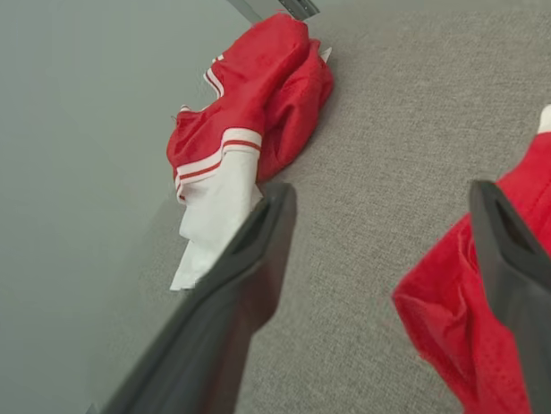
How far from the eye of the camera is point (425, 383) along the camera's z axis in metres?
0.188

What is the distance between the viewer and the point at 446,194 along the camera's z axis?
0.730ft

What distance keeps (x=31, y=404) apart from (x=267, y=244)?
0.907 m

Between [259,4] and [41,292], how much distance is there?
70.1cm

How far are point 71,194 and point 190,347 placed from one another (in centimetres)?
87.6

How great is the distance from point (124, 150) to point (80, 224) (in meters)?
0.154

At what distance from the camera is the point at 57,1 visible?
81.1cm

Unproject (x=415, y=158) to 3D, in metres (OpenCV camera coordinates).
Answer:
(0.083, -0.028, 0.252)

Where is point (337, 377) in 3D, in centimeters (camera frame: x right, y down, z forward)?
(3.2, 8.5, 22.8)

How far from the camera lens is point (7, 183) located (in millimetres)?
825

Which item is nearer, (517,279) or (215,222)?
(517,279)

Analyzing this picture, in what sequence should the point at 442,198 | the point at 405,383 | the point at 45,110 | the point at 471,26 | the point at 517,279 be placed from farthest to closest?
the point at 45,110 → the point at 471,26 → the point at 442,198 → the point at 405,383 → the point at 517,279

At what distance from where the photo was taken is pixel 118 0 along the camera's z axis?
85.3 centimetres

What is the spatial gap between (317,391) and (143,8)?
840mm

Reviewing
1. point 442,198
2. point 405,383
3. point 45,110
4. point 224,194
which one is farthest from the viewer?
point 45,110

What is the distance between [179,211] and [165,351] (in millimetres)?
426

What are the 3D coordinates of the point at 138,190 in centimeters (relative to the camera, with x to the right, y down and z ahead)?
(-25.9, -3.5, 93.9)

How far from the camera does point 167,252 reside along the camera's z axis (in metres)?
0.459

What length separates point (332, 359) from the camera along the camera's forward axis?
9.29 inches

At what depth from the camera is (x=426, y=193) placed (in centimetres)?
23.4

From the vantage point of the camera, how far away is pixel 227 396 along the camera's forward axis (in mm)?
74

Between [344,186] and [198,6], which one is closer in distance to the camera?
[344,186]

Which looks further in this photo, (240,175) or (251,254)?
(240,175)
